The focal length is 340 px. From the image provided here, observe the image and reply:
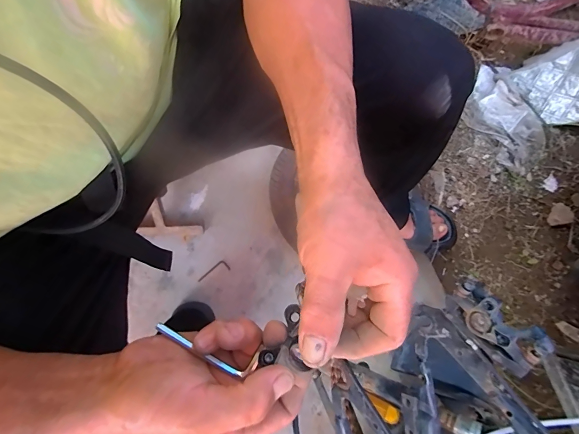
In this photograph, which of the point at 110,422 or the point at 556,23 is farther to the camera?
the point at 556,23

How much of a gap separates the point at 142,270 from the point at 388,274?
70.7 cm

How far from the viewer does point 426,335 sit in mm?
385

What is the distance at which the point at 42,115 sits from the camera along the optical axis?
0.243 metres

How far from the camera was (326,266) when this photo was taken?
19.7cm

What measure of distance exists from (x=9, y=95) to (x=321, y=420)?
772mm

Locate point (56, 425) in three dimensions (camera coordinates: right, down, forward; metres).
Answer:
(-0.135, 0.121, 0.199)

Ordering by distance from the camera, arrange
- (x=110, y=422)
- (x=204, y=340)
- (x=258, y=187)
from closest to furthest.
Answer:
1. (x=110, y=422)
2. (x=204, y=340)
3. (x=258, y=187)

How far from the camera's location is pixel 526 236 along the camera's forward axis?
2.903ft

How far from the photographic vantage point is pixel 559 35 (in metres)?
0.924

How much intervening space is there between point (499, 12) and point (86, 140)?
1.032m

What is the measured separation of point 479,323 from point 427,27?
29.0 centimetres

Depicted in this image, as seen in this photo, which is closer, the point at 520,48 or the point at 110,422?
the point at 110,422

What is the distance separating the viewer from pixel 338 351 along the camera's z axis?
221mm

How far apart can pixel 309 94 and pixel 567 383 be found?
734mm

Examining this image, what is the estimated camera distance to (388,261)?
0.690 feet

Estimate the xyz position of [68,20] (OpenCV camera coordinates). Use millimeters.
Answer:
(-139, -123, 214)

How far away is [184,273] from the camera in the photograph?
30.95 inches

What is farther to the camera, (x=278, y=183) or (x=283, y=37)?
(x=278, y=183)

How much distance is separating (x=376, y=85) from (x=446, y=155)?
0.707m

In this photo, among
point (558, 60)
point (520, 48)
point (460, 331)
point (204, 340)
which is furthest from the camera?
point (520, 48)

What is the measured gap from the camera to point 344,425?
0.319m

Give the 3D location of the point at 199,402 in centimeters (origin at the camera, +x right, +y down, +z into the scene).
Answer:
(-5.0, 10.2, 18.7)
